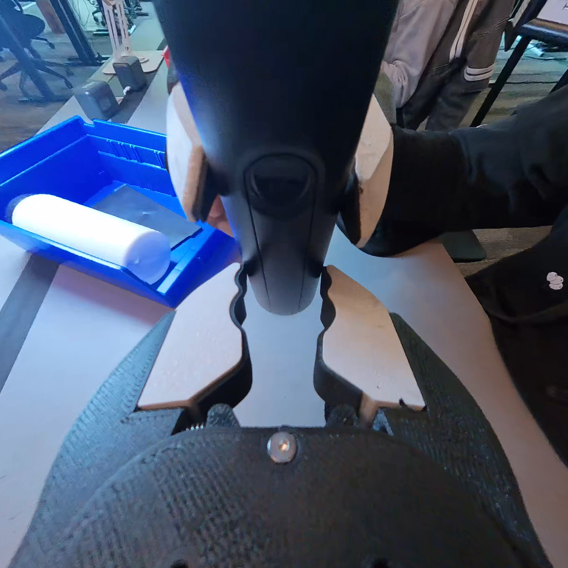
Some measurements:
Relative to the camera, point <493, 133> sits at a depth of 0.26 meters.
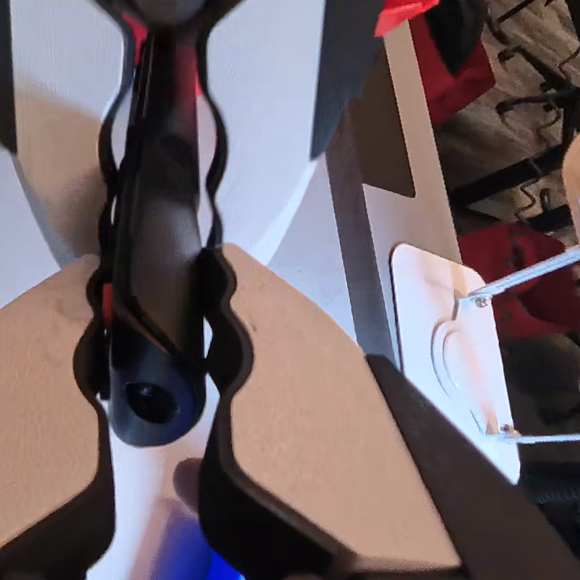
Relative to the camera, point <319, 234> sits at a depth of 0.50 meters.
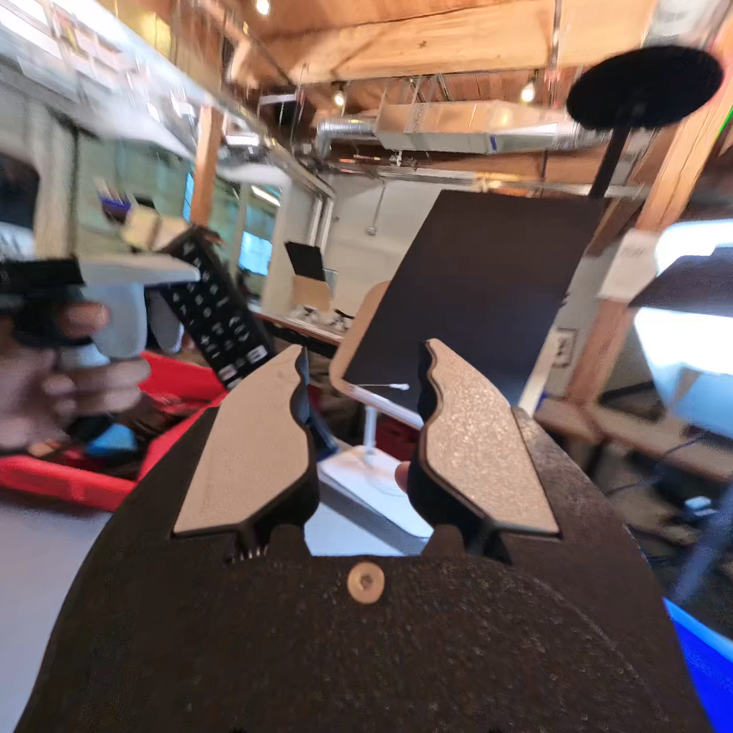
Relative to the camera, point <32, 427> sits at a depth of 0.20 meters.
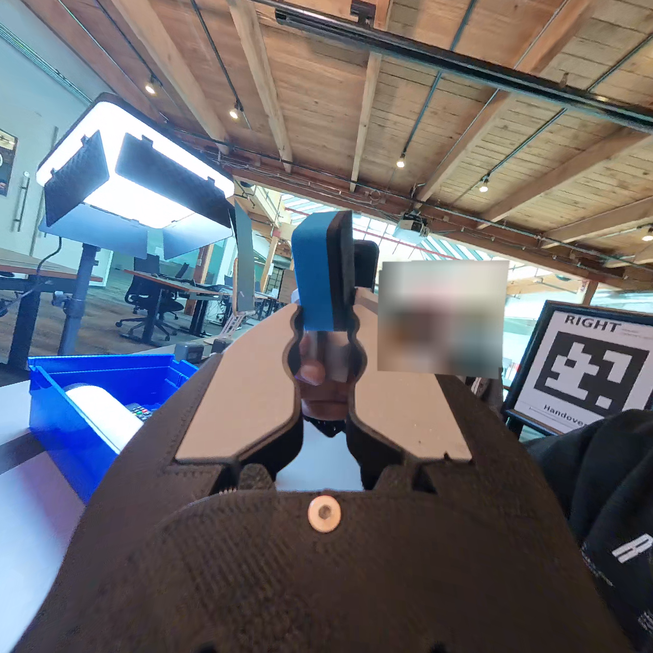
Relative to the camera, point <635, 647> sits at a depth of 0.21 meters.
